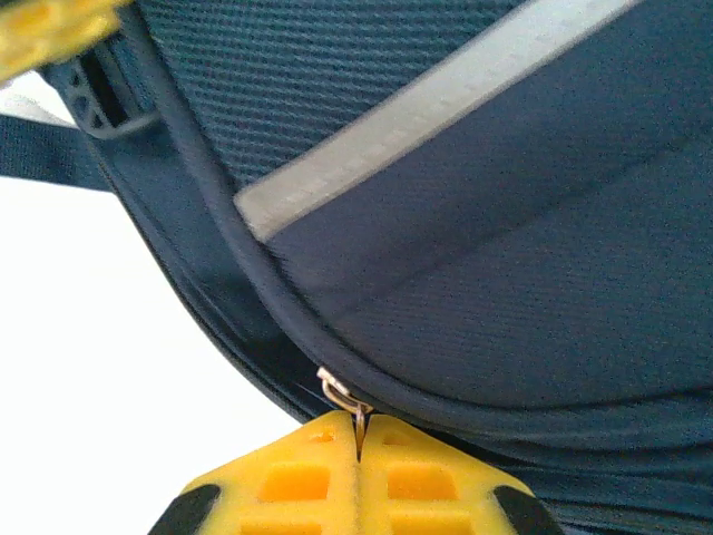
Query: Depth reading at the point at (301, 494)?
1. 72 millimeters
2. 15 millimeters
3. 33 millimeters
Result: 1. 72 millimeters
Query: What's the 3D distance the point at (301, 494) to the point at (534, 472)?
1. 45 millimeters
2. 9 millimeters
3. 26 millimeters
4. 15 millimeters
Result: 1. 45 millimeters
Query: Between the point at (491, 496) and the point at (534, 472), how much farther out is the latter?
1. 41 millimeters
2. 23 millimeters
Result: 2. 23 millimeters
